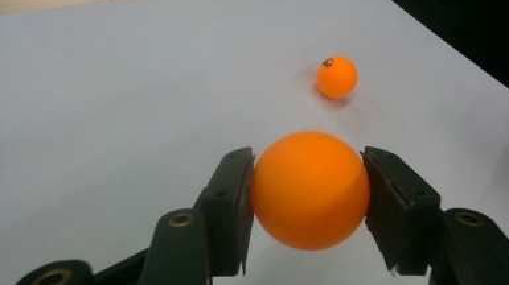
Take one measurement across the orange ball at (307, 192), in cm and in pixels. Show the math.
Real span ≈ 3.5 cm
Edges: (268, 232), (351, 149)
Apparent span = sqrt((351 - 268)^2 + (232 - 149)^2) = 117 px
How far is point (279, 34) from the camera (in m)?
0.330
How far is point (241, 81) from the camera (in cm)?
27.2
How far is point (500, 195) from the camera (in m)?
0.294
